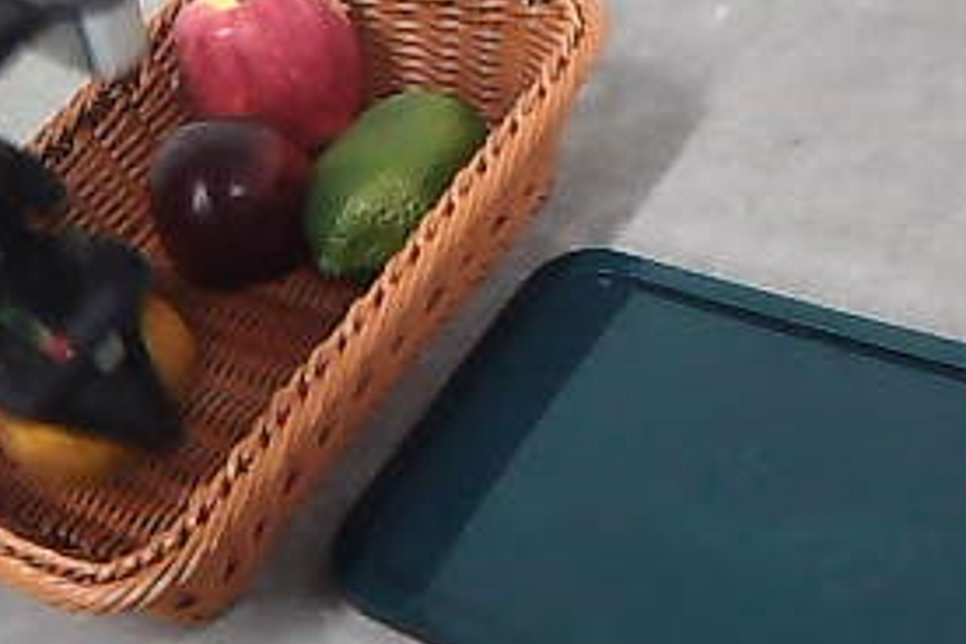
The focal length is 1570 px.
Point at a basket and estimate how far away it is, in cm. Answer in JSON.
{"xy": [474, 15], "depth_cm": 58.9}
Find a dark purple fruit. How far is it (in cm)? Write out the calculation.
Pixel: (225, 194)
Edges: (229, 124), (229, 288)
Size in the image = 288 - 124 = 164 px
True size ≈ 5.9 cm
Distance = focal length * true size / size in the image = 1570 * 5.9 / 164 = 56.5 cm
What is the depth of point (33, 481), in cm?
55.5
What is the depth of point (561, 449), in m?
0.508
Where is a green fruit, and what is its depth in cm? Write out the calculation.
Pixel: (393, 176)
Edges: (316, 260), (446, 91)
Size in the image = sqrt((446 - 316)^2 + (260 - 91)^2) = 213 px
True size ≈ 7.5 cm
Distance = focal length * true size / size in the image = 1570 * 7.5 / 213 = 55.3 cm
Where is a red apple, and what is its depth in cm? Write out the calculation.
Pixel: (271, 47)
Edges: (189, 104), (355, 21)
Size in the image = sqrt((355 - 189)^2 + (104 - 21)^2) = 186 px
True size ≈ 7.0 cm
Distance = focal length * true size / size in the image = 1570 * 7.0 / 186 = 59.1 cm
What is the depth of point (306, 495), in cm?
52.3
